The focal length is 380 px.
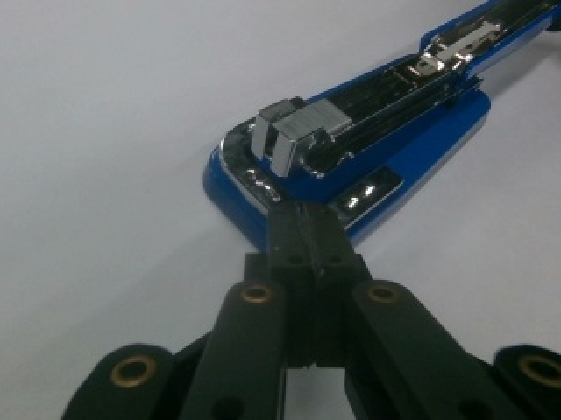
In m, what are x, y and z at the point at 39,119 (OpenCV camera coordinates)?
(-0.093, -0.035, 0.142)

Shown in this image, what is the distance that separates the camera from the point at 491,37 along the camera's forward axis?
169 millimetres

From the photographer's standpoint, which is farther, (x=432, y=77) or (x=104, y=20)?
(x=104, y=20)

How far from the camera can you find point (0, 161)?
0.128 metres

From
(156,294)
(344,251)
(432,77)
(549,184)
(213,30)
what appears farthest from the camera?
(213,30)

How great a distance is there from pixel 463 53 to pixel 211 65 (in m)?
0.109

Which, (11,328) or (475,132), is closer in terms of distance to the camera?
(11,328)

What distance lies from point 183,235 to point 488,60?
14.7 cm

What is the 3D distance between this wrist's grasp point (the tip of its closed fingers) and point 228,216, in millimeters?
27

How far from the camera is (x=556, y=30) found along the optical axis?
0.224 meters

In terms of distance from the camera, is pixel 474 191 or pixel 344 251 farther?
pixel 474 191

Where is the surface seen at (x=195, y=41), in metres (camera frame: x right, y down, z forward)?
(-0.042, -0.084, 0.187)

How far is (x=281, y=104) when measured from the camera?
4.25 inches

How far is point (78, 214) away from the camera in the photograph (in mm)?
122

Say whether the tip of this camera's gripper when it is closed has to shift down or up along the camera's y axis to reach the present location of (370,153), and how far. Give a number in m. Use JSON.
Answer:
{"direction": "up", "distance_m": 0.028}

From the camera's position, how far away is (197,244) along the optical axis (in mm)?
123

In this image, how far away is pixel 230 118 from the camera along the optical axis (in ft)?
0.522

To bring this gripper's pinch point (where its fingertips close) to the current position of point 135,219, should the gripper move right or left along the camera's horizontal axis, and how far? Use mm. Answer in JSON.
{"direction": "left", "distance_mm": 52}

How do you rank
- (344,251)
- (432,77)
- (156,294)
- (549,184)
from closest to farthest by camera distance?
(344,251), (156,294), (432,77), (549,184)

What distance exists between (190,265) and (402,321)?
7.3cm

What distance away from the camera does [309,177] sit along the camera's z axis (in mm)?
122

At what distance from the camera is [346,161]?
123 mm

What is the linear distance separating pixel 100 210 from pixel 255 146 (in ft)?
0.188

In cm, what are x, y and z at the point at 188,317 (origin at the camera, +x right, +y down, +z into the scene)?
(-2.7, 3.1, 10.9)

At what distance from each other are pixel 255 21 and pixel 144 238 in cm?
14.4

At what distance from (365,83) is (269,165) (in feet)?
0.153

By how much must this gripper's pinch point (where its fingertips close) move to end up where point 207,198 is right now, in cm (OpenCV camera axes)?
(-3.0, -1.2, 2.0)
